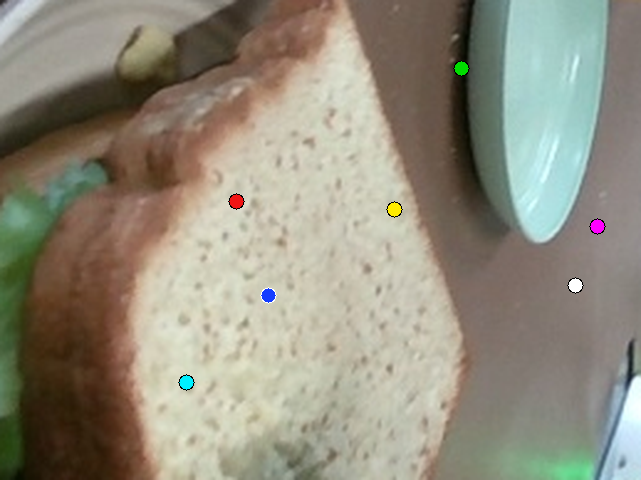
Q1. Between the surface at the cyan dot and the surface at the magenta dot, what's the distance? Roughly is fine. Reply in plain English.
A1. My estimate is 67 centimetres.

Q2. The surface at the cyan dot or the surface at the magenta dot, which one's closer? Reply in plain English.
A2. The surface at the cyan dot, I think.

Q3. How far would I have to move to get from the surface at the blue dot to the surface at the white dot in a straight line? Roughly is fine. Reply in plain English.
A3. It comes to 59 centimetres.

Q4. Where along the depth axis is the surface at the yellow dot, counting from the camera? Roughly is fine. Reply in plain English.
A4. 22 centimetres, roughly.

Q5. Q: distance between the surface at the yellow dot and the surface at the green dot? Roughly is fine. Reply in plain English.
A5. Around 24 centimetres.

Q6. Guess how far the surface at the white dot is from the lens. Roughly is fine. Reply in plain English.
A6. I'd estimate 72 centimetres.

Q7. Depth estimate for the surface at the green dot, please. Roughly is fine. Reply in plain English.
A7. It's about 44 centimetres away.

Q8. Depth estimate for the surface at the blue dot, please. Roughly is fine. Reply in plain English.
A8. About 17 centimetres from the camera.

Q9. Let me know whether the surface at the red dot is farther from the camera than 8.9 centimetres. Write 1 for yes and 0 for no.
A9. 1

